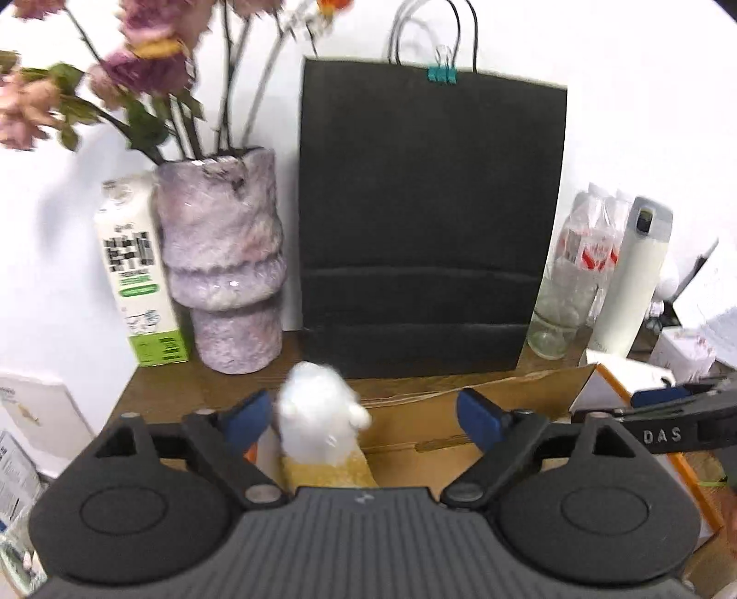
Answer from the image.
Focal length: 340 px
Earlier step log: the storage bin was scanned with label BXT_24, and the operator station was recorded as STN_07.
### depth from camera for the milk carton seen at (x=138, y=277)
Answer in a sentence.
That's 31.7 centimetres.

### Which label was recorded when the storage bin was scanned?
The storage bin was scanned with the label BXT_24.

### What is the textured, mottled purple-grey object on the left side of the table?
A vase

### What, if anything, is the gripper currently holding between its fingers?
Nothing

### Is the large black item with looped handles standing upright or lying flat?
Standing upright

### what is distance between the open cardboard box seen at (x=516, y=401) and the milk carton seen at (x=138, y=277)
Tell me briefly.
roughly 40.5 centimetres

